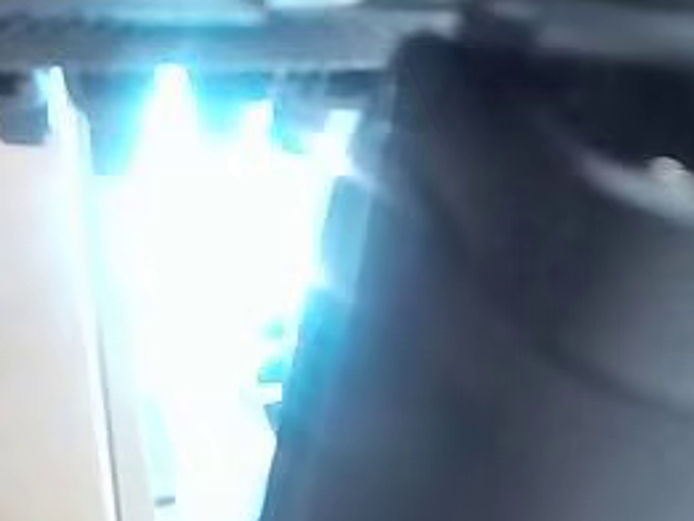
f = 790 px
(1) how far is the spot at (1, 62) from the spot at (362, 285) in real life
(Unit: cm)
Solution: ~4.6 cm.
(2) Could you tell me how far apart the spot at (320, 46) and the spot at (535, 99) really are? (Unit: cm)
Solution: ~1.7 cm.
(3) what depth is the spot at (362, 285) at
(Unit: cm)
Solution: ~5.7 cm.
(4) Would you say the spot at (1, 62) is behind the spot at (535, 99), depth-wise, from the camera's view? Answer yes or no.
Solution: Yes.
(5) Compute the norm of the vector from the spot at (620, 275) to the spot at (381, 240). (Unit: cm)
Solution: ~1.5 cm.
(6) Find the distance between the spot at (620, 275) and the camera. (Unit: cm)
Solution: ~5.2 cm.
